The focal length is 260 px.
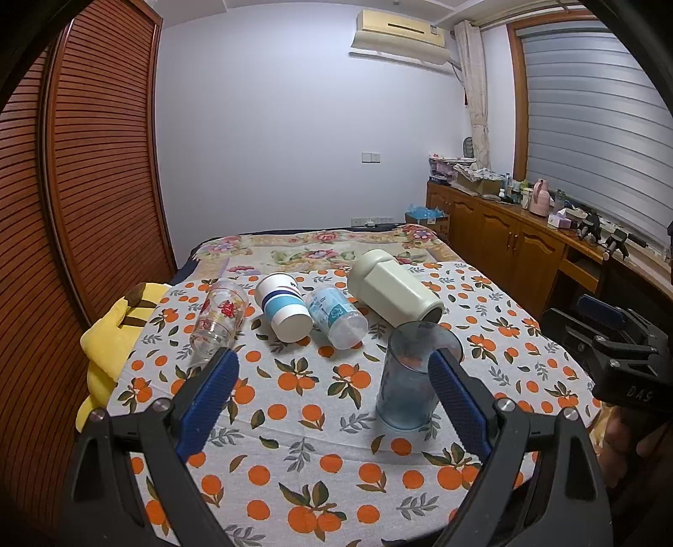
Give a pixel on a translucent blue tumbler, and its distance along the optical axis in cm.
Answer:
(414,378), 18.5 cm

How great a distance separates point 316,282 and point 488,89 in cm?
250.5

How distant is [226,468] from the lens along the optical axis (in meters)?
0.181

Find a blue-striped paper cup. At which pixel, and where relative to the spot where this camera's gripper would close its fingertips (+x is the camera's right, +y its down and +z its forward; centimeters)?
(284,311), offset (-6.4, 0.6, 19.3)

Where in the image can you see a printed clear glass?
(216,322)

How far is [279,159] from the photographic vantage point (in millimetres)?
2002

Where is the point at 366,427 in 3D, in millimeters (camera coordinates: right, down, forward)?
(33, 152, 233)

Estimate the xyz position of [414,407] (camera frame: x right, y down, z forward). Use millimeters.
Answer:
(71, 114, 203)

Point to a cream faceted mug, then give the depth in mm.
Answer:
[395, 290], 343 mm

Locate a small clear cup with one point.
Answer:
[336,316]

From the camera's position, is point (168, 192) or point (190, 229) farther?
point (190, 229)

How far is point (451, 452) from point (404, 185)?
7.998 feet

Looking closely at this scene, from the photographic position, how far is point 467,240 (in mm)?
1839

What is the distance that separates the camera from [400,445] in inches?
8.32

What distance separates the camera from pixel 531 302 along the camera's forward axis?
1257mm

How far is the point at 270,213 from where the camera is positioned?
7.259 feet

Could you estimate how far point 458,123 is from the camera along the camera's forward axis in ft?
6.718

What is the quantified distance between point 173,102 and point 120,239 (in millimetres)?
1689

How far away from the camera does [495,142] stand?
1731mm

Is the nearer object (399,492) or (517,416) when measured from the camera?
(517,416)

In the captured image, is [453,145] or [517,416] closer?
[517,416]

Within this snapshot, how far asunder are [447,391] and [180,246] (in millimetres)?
2610

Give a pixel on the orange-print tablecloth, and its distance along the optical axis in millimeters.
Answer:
[319,420], 240 millimeters
